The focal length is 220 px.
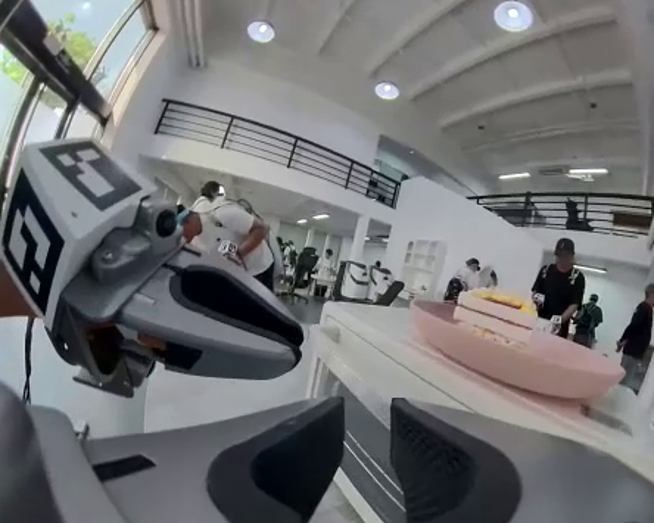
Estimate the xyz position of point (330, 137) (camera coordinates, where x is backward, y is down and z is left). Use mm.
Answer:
(-5180, -3003, -12)

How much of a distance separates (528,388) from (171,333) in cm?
22.5

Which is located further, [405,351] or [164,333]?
[405,351]

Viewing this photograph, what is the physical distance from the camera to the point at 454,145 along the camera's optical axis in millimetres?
5744

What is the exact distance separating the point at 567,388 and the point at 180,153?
596.4 cm

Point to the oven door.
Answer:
[373,469]

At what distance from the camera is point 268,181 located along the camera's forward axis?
196.65 inches

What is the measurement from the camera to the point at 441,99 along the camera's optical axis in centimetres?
461.3

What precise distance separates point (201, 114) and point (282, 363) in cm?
601.9

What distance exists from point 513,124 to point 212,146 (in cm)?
703.7

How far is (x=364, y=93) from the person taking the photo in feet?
16.585

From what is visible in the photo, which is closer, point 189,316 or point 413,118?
point 189,316

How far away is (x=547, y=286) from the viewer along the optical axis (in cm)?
154.2

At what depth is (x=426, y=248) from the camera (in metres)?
4.380

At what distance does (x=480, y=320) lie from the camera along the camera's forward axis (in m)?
0.187

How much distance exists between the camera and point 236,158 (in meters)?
4.745

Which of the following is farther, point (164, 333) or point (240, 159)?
point (240, 159)

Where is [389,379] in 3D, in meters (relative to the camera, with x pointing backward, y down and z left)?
(-0.190, 0.114, -0.058)
